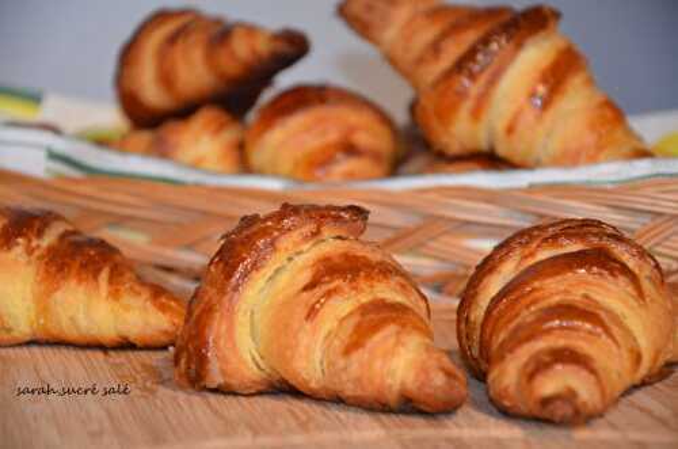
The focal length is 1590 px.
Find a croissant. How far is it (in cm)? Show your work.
Pixel: (313, 316)
Edges: (200, 286), (463, 376)
Size in pixels = √((463 - 200)² + (376 - 286)²) = 278 px
True size ≈ 8.5 cm
Depth = focal length · true size / size in pixels = 1590 · 8.5 / 278 = 48.6 cm
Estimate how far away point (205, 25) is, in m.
0.701
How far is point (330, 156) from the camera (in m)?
0.656
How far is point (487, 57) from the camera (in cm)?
62.3
